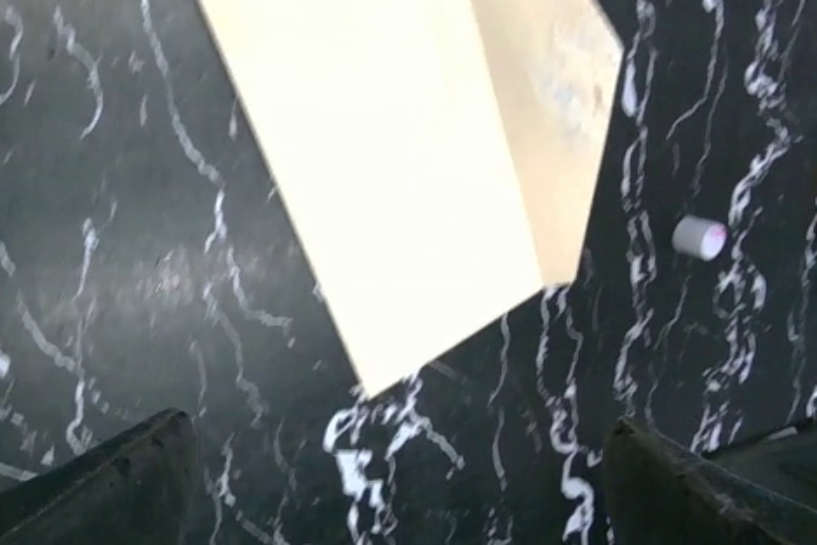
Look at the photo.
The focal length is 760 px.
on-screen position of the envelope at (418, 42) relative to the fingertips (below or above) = above
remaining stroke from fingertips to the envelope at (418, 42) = 21.5cm
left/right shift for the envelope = 0.7cm to the right
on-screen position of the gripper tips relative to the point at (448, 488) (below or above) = above
